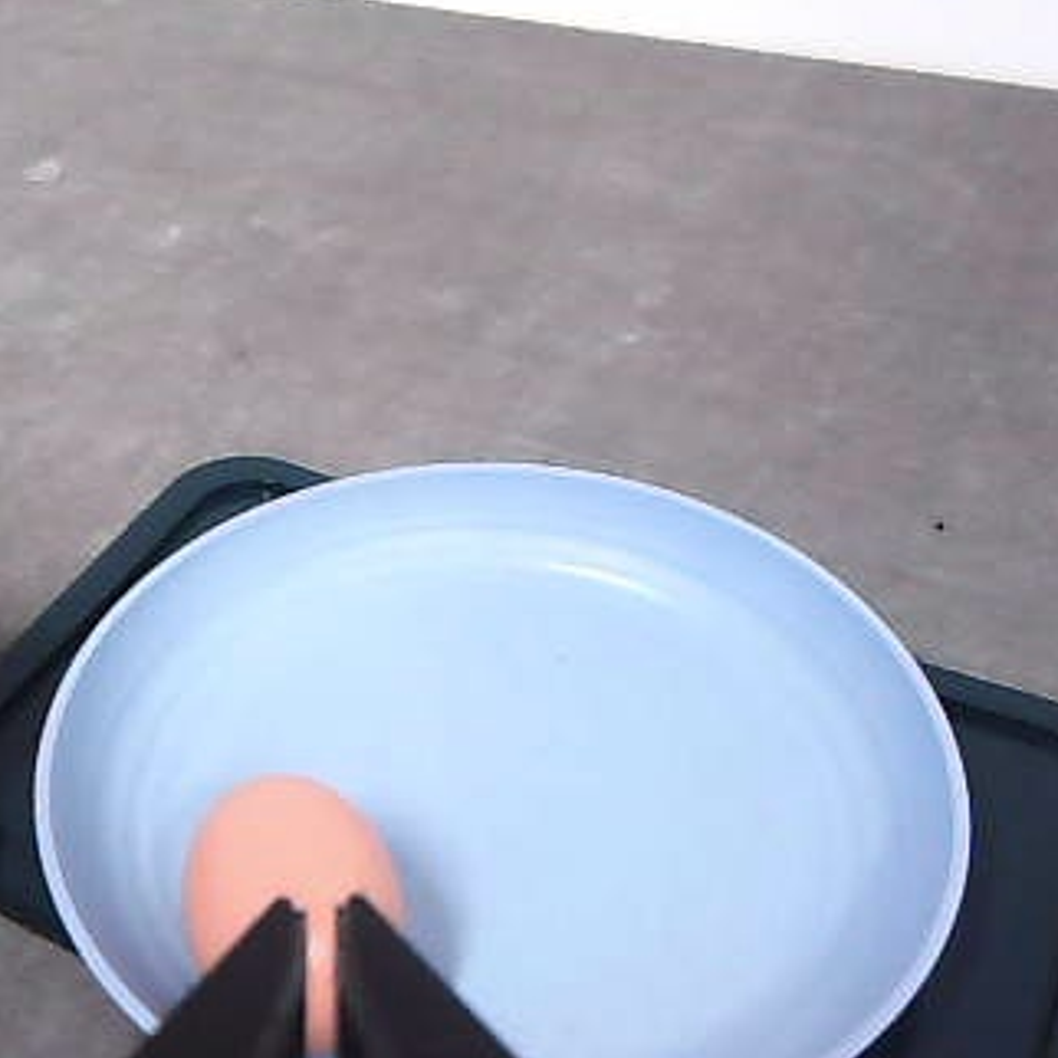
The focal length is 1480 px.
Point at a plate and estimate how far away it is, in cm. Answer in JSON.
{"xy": [655, 767], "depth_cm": 34.7}
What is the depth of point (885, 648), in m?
0.339
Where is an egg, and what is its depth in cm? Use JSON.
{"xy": [290, 836], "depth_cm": 29.3}
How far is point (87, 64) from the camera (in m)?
0.678
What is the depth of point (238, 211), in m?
0.570
